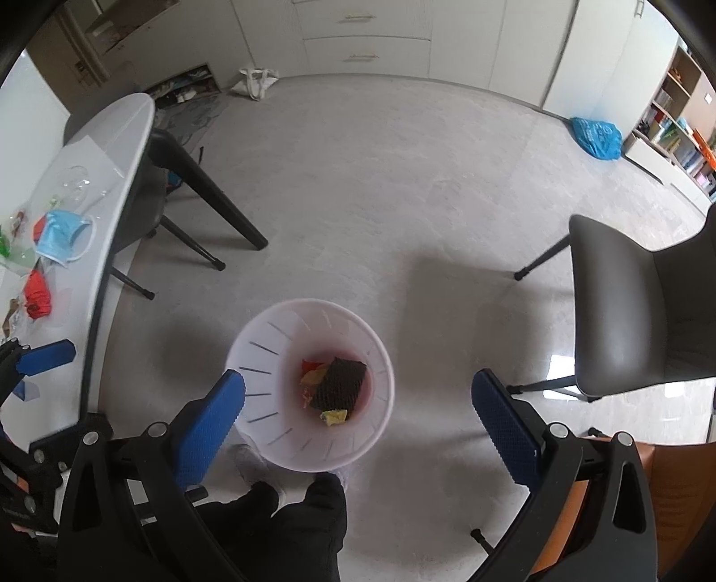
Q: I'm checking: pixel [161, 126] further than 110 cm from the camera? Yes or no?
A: Yes
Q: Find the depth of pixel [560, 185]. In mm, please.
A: 1057 mm
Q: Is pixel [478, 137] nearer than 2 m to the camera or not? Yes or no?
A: Yes
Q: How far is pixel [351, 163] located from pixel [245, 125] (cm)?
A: 81.9 cm
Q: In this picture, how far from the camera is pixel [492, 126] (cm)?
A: 120.3 cm
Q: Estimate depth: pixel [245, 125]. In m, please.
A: 1.360 m
